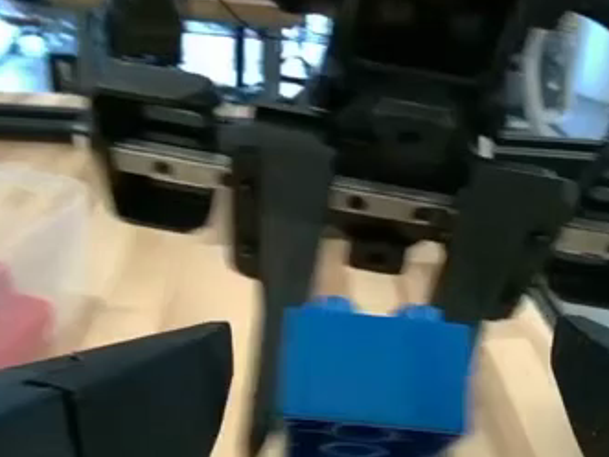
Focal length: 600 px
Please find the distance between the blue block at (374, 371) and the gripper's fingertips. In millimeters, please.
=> 10 millimeters.
